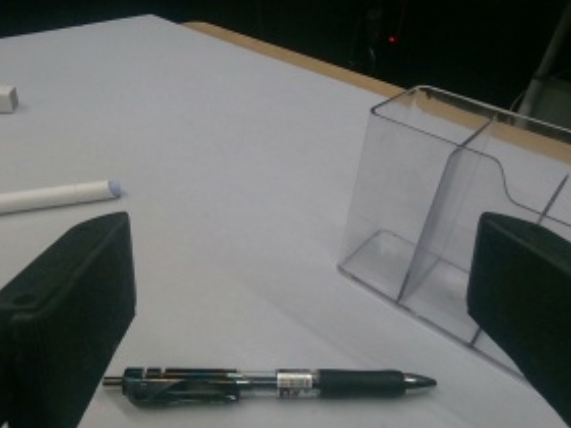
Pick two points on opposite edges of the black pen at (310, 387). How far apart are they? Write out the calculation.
True size ≈ 13.4 cm
Opposite edges: (121, 387), (429, 387)
Size in the image = 429 - 121 = 308 px
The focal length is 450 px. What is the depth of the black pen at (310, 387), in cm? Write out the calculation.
Depth = focal length × true size / size in the image = 450 × 13.4 / 308 = 19.6 cm
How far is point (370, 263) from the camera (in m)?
0.25
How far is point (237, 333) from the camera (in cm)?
22.2
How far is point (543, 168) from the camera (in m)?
0.22
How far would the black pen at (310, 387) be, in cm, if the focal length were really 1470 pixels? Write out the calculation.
Depth = focal length × true size / size in the image = 1470 × 13.4 / 308 = 64.0 cm
